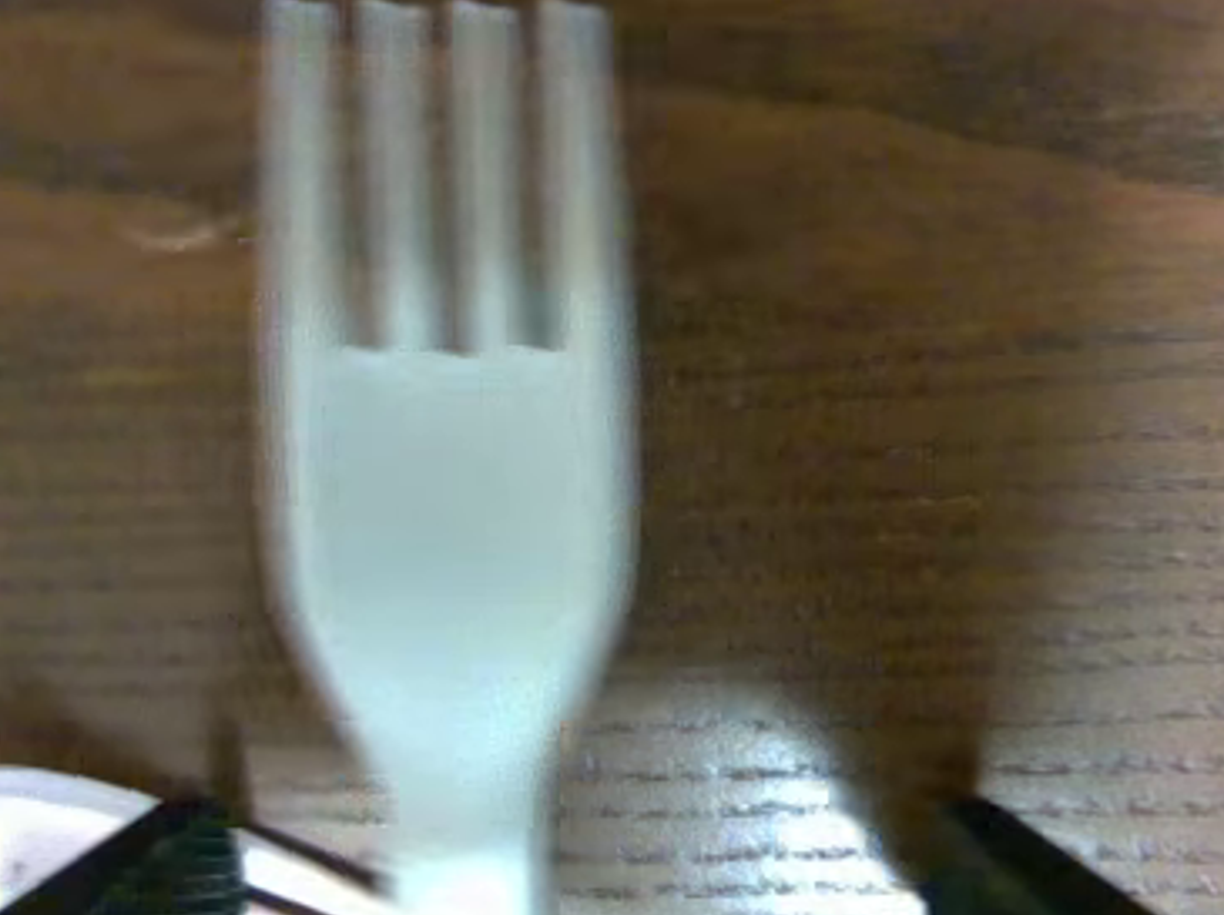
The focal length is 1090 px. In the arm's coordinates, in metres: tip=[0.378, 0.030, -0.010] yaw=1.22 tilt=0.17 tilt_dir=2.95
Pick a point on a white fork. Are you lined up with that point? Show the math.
White fork: pixel (454, 501)
Spot straight below the gripper: (558, 839)
Offset right in the image ≈ -0.008 m
Offset up in the image ≈ 0.032 m
Image right, in the arm's axes = (cos(yaw), sin(yaw)) = (cos(1.22), sin(1.22)) = (0.344, 0.939)
Image up, in the arm's axes = (-sin(yaw), cos(yaw)) = (-0.939, 0.344)
Move = offset right * image right + offset up * image up = -0.008 * (0.344, 0.939) + 0.032 * (-0.939, 0.344) = (-0.033, 0.003) m
Target = tip + move = (0.378, 0.030) + (-0.033, 0.003) = (0.345, 0.033) m
Distance to move = sqrt((-0.033)^2 + 0.003^2) = 0.033 m
Lined up (within 0.02 m)? 0.033 >= 0.02, so no
